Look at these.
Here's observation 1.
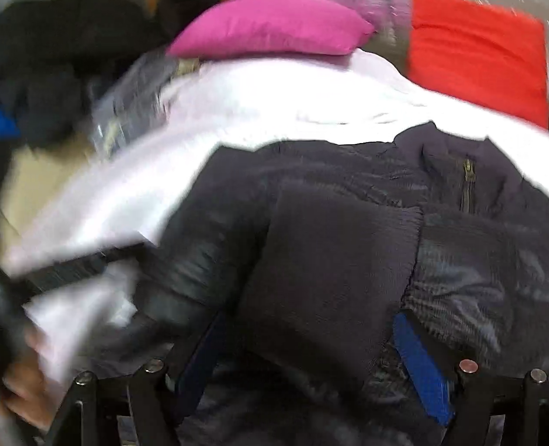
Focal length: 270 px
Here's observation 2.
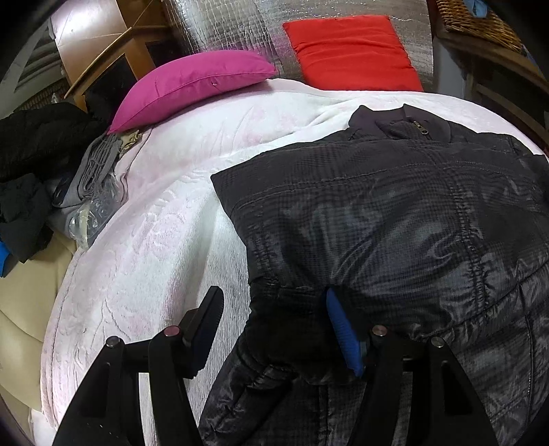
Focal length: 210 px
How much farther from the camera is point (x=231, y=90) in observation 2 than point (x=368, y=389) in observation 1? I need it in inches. 9.0 in
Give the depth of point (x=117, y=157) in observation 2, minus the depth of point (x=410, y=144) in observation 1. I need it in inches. 4.5 in
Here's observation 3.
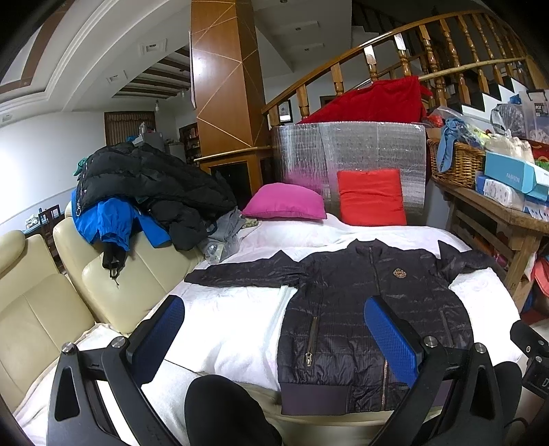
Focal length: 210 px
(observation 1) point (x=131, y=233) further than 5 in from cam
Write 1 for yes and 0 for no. 1
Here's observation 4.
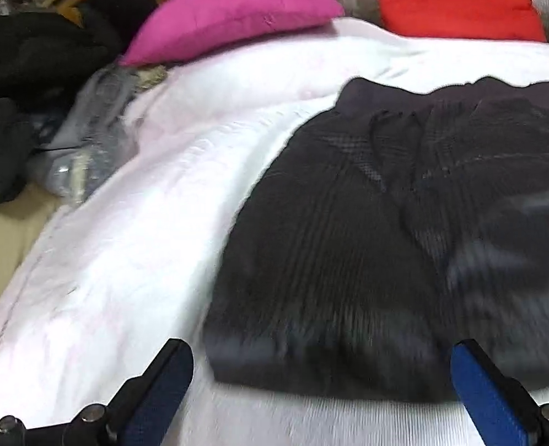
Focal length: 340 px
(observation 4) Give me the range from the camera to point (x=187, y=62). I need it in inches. roughly 23.1 in
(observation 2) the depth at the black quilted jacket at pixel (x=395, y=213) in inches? roughly 4.5 in
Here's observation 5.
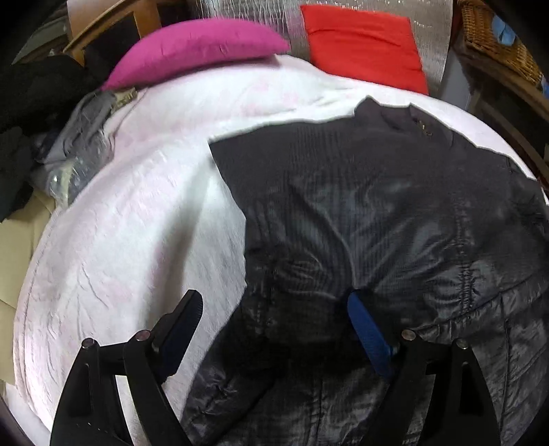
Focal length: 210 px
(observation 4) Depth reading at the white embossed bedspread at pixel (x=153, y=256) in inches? roughly 12.2 in
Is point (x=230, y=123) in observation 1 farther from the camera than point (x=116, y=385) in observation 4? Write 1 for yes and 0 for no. 1
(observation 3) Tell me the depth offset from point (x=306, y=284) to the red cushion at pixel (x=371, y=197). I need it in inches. roughly 20.4 in
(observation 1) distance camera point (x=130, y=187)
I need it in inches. roughly 13.9 in
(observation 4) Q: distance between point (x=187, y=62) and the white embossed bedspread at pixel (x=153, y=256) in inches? roughly 17.4 in
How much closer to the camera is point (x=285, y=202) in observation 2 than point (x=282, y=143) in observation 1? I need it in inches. 5.9 in
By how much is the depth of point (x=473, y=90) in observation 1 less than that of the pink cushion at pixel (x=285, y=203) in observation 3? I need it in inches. 21.9 in
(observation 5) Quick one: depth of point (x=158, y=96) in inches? roughly 12.5 in
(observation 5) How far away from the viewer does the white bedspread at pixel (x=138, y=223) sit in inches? roughly 7.6 in
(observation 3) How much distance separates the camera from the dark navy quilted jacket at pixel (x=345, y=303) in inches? roughly 20.2 in
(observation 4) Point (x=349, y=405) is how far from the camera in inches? roughly 6.3 in
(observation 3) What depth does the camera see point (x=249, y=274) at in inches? roughly 28.8 in
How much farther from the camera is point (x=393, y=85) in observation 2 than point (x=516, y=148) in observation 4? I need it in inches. 9.9 in
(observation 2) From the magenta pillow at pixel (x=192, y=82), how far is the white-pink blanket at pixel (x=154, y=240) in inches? roughly 12.0 in
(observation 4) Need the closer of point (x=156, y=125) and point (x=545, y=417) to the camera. point (x=545, y=417)
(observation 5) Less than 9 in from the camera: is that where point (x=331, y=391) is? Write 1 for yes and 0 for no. 1
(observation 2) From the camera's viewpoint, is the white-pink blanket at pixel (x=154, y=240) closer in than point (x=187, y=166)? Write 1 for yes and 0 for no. 1
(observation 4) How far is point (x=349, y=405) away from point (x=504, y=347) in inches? roughly 3.5 in
